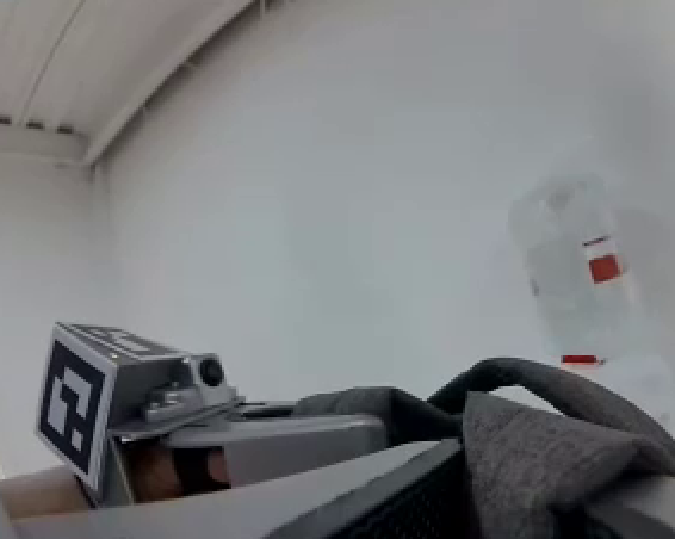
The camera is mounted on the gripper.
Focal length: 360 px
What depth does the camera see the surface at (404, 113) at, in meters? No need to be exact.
approximately 1.2m
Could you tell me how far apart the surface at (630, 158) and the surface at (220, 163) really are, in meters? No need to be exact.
approximately 1.8m
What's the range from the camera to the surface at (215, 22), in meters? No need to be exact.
approximately 1.7m
